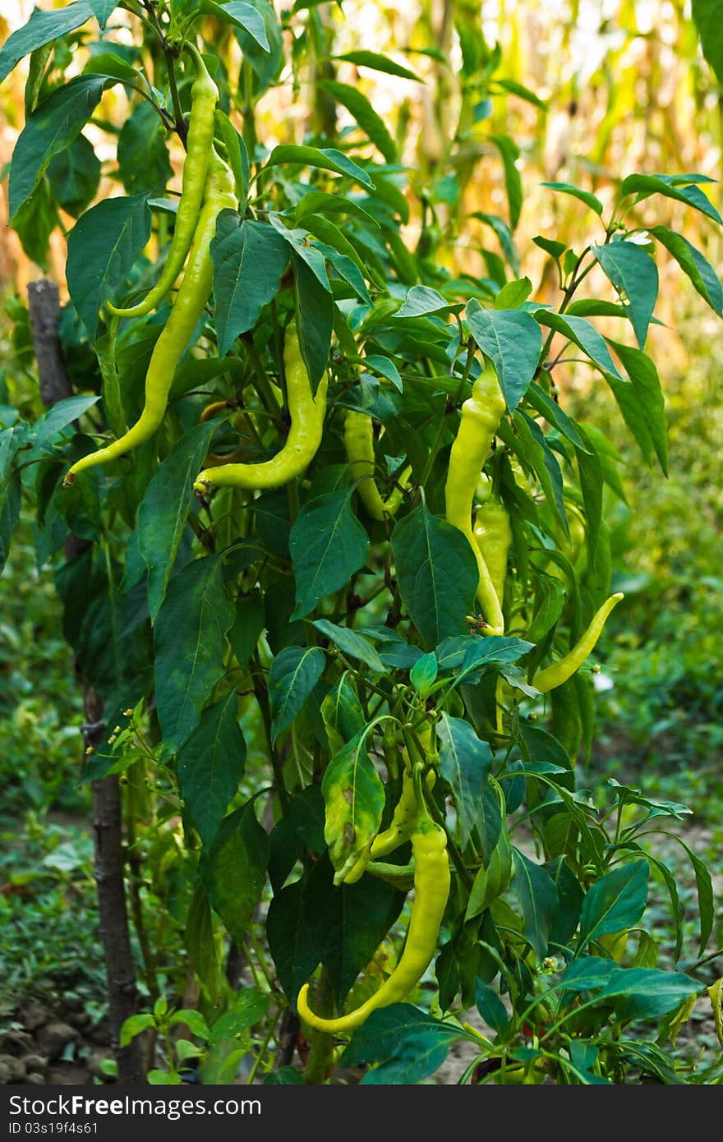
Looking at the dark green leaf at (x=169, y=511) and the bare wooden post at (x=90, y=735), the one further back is the bare wooden post.
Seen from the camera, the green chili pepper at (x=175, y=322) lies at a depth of 84.0 centimeters.
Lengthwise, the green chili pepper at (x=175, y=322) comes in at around 16.6 centimeters.
